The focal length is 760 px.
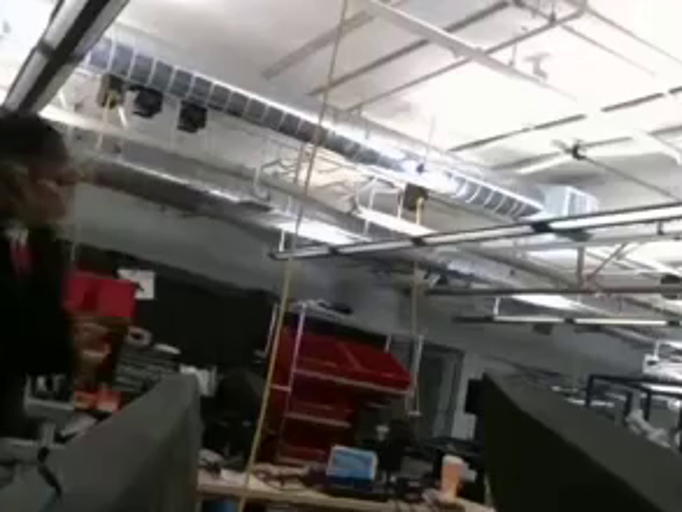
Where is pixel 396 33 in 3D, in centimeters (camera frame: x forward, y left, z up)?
(346.2, -24.1, 100.0)

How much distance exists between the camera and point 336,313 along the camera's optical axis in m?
5.155

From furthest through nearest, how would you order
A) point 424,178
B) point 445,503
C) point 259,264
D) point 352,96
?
point 259,264 → point 424,178 → point 352,96 → point 445,503

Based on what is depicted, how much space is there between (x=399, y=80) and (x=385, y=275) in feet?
5.888

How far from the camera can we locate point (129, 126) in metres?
4.397

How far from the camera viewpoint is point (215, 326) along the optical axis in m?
4.577

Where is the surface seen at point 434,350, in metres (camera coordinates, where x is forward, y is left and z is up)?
(5.274, -0.624, -0.651)

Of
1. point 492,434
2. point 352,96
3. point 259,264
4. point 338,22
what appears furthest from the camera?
point 259,264

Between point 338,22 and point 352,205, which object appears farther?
point 352,205

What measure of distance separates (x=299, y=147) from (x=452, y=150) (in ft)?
2.965

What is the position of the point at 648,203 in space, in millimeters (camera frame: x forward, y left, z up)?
(4757, -1835, 313)

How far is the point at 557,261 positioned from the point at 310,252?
169.9 centimetres

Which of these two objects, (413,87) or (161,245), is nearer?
(413,87)

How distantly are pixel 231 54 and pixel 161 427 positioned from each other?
152.24 inches

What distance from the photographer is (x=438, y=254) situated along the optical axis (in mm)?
5372

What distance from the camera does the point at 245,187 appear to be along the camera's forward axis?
4.746 metres

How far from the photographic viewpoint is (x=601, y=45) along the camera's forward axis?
3.339 m

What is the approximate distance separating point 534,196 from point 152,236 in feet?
7.858

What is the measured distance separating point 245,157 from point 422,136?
1.087 meters

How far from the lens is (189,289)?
4.580 metres

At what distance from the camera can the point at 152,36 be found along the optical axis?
12.098 feet

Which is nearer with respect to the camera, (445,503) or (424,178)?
(445,503)

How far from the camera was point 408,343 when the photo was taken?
526.2 centimetres
